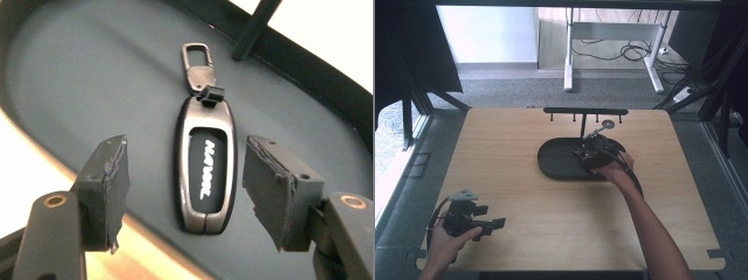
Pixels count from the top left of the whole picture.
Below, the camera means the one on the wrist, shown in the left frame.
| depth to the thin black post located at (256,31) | 17.2cm |
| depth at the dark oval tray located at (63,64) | 17.9cm |
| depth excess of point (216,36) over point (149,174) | 3.7cm |
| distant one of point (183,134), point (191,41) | point (191,41) |
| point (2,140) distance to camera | 15.8cm |
